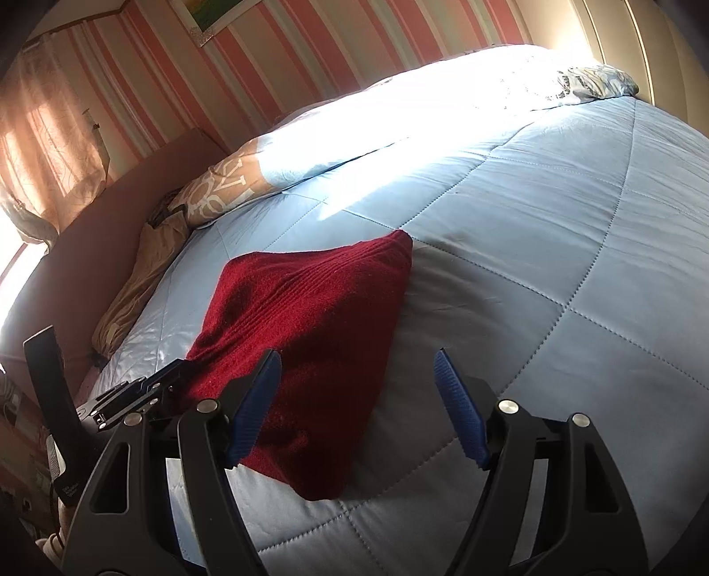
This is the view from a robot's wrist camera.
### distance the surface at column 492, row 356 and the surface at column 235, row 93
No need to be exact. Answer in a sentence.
The surface at column 235, row 93 lies at a distance from the surface at column 492, row 356 of about 2.01 metres.

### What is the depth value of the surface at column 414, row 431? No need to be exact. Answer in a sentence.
In camera coordinates, the surface at column 414, row 431 has a depth of 0.18 metres.

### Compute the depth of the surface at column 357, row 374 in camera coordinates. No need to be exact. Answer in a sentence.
The photo places the surface at column 357, row 374 at a depth of 0.19 metres.

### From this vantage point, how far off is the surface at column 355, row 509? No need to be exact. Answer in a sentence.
In camera coordinates, the surface at column 355, row 509 has a depth of 0.15 metres.

